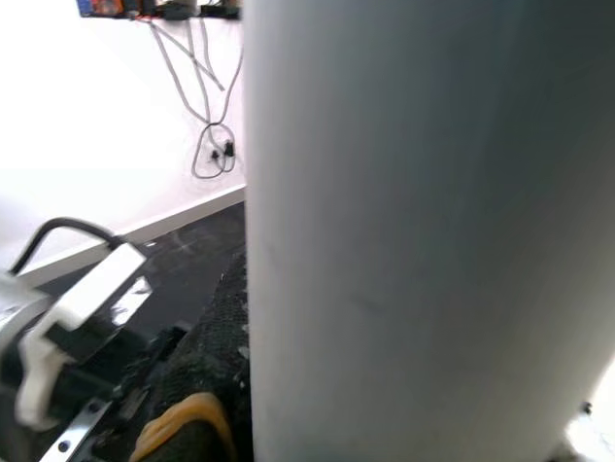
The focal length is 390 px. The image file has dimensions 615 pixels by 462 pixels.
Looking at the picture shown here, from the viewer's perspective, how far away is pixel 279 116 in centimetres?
5.3

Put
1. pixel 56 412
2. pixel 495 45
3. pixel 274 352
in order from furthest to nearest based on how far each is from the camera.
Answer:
pixel 56 412
pixel 274 352
pixel 495 45

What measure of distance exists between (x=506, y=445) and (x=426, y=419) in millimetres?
15

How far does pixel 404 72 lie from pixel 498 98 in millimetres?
10

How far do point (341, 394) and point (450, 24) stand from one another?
0.051 meters

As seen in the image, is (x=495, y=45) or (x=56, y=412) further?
(x=56, y=412)

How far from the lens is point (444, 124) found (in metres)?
0.044

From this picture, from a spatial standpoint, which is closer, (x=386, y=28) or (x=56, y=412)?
(x=386, y=28)

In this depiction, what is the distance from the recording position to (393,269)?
0.052m

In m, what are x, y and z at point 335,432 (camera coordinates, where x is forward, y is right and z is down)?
(0.064, 0.005, 0.032)

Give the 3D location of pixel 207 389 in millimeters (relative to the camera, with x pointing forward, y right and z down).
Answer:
(66, -17, 26)

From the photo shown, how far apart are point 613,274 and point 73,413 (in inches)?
10.15

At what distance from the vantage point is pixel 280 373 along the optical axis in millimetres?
63

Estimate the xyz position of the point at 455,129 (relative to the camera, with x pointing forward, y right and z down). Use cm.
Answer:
(4.3, 1.6, -1.1)

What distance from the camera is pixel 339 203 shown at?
0.052 meters

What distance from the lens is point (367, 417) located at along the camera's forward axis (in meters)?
0.062

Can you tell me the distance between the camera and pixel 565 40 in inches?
1.59

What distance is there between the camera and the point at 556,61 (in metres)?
0.041

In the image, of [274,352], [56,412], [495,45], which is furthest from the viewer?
[56,412]

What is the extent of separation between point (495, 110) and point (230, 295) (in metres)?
0.056

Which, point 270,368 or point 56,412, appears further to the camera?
point 56,412

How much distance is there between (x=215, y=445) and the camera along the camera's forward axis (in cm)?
6.2
